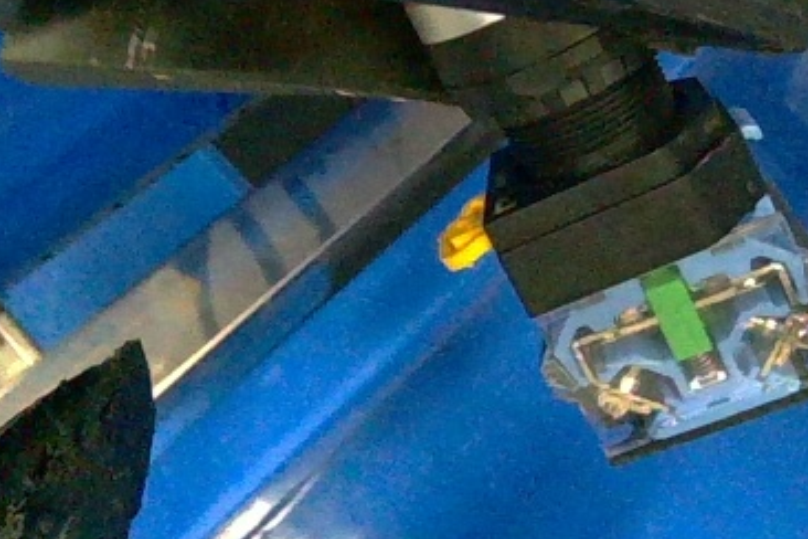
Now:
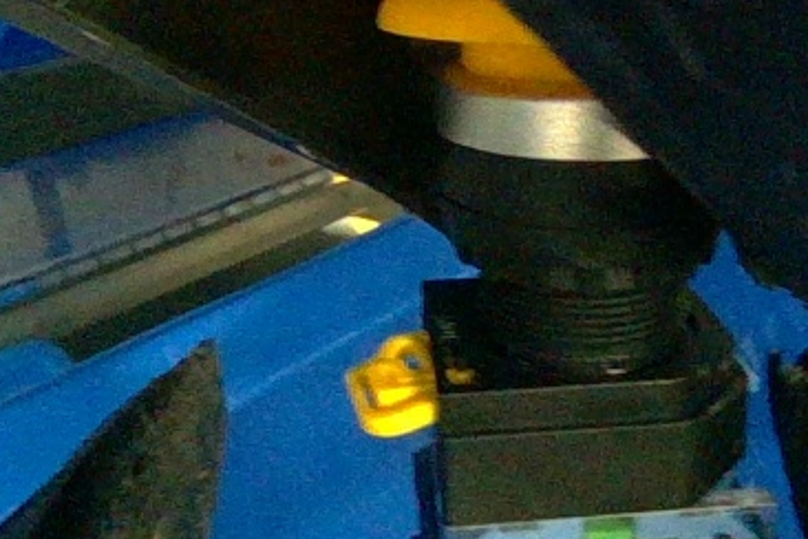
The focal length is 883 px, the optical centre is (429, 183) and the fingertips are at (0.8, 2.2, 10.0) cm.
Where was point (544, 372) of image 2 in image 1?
[560, 182]
